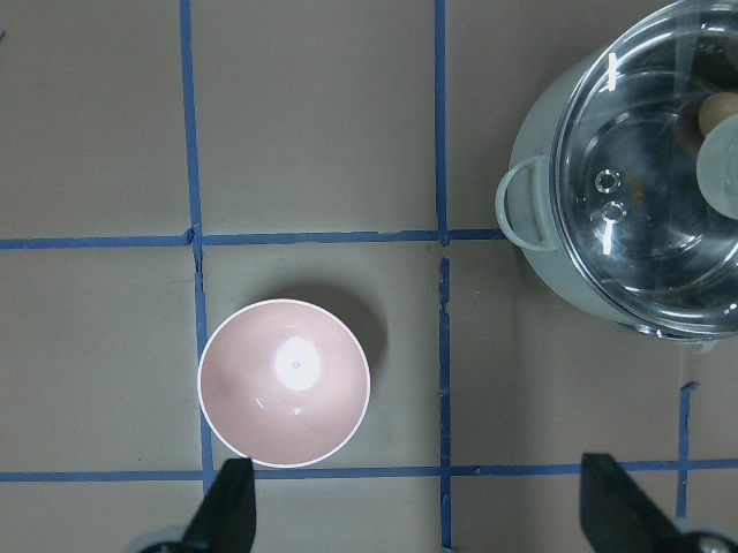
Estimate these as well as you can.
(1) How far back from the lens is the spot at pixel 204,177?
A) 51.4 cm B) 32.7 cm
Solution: A
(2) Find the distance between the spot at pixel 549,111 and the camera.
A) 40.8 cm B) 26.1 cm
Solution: A
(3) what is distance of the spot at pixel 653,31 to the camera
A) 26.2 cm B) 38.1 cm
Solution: B
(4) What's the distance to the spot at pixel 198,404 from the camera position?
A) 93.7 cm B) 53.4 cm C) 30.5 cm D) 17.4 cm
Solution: B
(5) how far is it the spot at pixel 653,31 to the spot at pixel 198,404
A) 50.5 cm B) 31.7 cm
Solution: A
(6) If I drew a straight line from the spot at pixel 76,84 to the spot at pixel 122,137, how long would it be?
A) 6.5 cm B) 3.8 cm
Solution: A
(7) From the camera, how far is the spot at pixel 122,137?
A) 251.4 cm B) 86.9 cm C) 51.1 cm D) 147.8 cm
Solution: C
